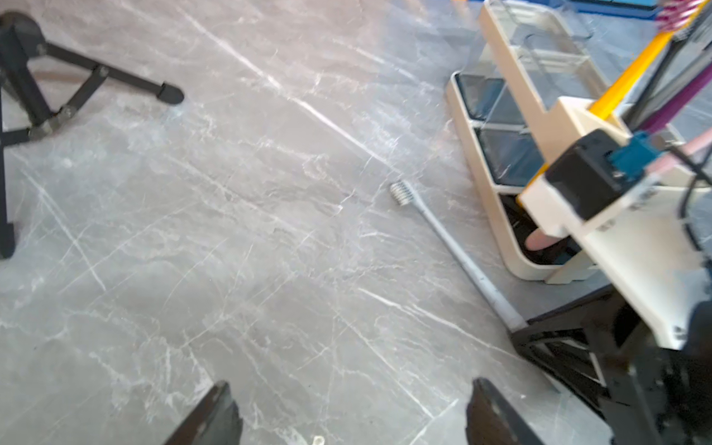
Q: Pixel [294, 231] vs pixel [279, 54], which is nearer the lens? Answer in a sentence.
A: Of pixel [294, 231] and pixel [279, 54], nearest the camera position is pixel [294, 231].
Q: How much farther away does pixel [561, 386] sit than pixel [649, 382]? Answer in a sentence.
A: Subtracting the depth of pixel [649, 382] from that of pixel [561, 386] gives 0.099 m.
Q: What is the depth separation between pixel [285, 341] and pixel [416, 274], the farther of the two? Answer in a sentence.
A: Taking pixel [285, 341] as the reference, pixel [416, 274] is farther away by 0.042 m.
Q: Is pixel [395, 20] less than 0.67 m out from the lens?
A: yes
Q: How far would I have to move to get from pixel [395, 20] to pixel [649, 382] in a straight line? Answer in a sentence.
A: Pixel [649, 382] lies at a distance from pixel [395, 20] of about 0.450 m.
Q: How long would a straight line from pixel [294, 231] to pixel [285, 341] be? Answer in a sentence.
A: The estimated distance from pixel [285, 341] to pixel [294, 231] is 0.077 m.
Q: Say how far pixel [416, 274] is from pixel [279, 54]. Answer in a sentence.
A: The estimated distance from pixel [279, 54] to pixel [416, 274] is 0.267 m.
